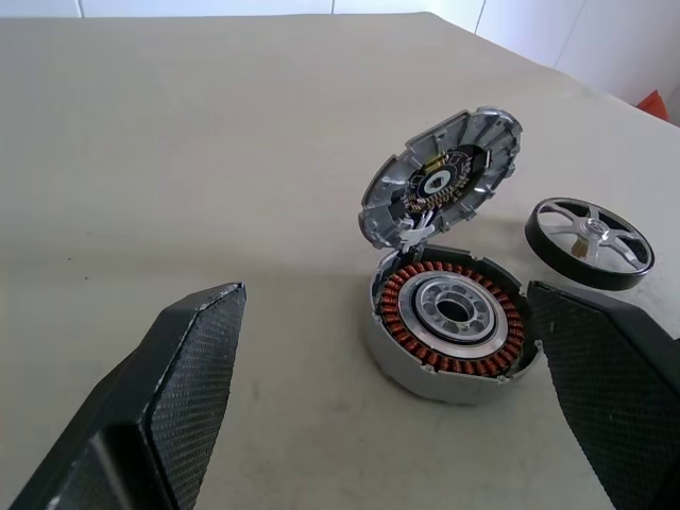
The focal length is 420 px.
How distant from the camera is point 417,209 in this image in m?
0.215

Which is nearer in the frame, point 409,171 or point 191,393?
point 191,393

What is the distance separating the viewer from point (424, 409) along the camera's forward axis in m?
0.198

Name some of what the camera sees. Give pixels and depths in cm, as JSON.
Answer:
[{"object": "spoked rotor", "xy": [590, 239], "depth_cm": 27.9}]

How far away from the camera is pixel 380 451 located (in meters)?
0.180

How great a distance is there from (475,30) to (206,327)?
1005mm

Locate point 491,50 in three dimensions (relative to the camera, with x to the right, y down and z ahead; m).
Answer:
(0.260, -0.359, 0.716)

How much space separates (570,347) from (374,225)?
0.415ft

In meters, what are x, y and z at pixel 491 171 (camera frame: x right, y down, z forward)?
(0.075, -0.043, 0.209)

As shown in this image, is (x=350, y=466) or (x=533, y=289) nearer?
(x=533, y=289)

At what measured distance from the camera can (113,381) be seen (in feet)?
0.204

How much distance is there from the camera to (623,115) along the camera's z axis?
0.559 meters

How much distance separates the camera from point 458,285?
0.763 feet

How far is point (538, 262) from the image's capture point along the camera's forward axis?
0.297 metres

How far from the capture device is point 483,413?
0.661 feet

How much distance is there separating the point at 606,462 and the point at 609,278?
22.4 centimetres

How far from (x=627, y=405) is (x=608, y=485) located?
16 mm

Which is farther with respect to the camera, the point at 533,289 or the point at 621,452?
the point at 533,289
